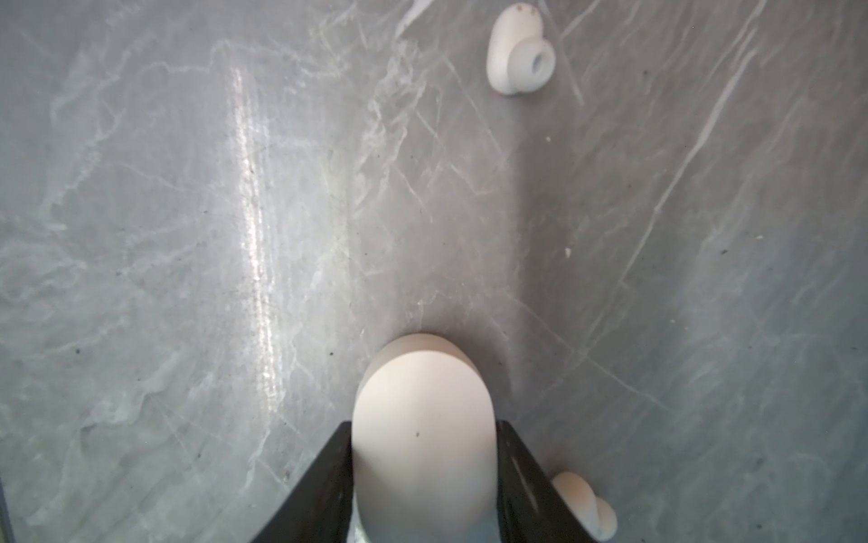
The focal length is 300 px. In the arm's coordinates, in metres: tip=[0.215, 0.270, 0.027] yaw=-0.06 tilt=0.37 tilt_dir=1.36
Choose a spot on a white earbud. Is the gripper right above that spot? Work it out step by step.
White earbud: pixel (520, 66)
Spot straight below the gripper: (420, 436)
Gap right in the picture ≈ 0.027 m
Gap up in the picture ≈ 0.101 m
Picture right, in the arm's axes = (cos(yaw), sin(yaw)) = (cos(-0.06), sin(-0.06)) = (0.998, -0.060)
Picture up, in the arm's axes = (-sin(yaw), cos(yaw)) = (0.060, 0.998)
Move = gap right × picture right + gap up × picture up = 0.027 × (0.998, -0.060) + 0.101 × (0.060, 0.998) = (0.033, 0.099) m
Target = tip + move = (0.215, 0.270) + (0.033, 0.099) = (0.248, 0.369) m
Distance to move = √(0.033² + 0.099²) = 0.104 m
Lined up (within 0.02 m)? 0.104 ≥ 0.02, so no
